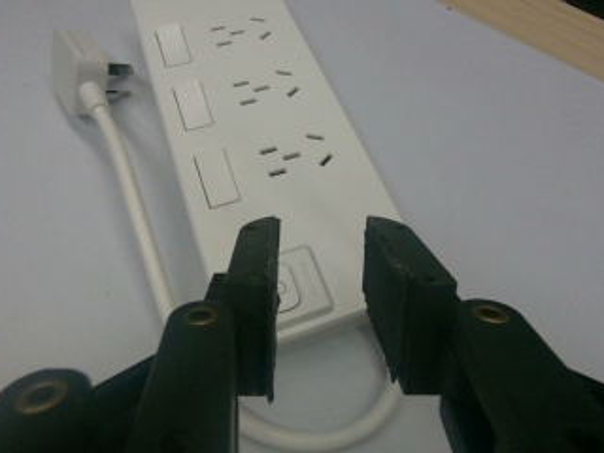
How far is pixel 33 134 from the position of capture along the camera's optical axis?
218mm

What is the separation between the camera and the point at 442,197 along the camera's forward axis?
212 mm

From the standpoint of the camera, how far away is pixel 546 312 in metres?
0.185

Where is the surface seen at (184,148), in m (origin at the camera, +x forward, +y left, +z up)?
(0.189, 0.055, 0.037)

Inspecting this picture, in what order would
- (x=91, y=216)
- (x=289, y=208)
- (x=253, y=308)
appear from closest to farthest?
(x=253, y=308) < (x=289, y=208) < (x=91, y=216)

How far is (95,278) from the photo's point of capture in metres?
0.183

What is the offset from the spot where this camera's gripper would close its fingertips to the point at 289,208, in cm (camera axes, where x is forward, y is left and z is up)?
(6.3, 1.0, 1.4)

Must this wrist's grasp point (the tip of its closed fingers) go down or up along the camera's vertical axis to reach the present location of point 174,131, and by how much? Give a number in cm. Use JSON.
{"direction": "up", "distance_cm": 5.2}

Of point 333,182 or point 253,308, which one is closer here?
point 253,308

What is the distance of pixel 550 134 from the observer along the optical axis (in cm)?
23.4

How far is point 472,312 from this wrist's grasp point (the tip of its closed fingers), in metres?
0.048

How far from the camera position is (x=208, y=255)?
165mm

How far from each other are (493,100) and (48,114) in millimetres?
257

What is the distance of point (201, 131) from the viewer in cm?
19.3

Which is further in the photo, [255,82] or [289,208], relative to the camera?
[255,82]

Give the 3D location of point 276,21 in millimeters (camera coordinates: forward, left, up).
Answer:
(231, 15, 116)

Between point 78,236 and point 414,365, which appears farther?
point 78,236

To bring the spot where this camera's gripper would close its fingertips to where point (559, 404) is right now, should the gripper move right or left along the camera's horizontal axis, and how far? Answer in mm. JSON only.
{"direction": "right", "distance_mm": 29}

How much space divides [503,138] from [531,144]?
0.60 inches

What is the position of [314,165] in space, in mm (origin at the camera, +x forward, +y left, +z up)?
(187, -5, 28)

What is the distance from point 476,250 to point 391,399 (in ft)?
0.275

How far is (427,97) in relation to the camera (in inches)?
9.63

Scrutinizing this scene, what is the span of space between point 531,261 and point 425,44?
0.506ft

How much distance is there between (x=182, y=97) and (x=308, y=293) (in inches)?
4.64

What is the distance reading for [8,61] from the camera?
242 mm

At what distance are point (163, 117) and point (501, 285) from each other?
0.584 feet

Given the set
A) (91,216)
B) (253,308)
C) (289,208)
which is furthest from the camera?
(91,216)
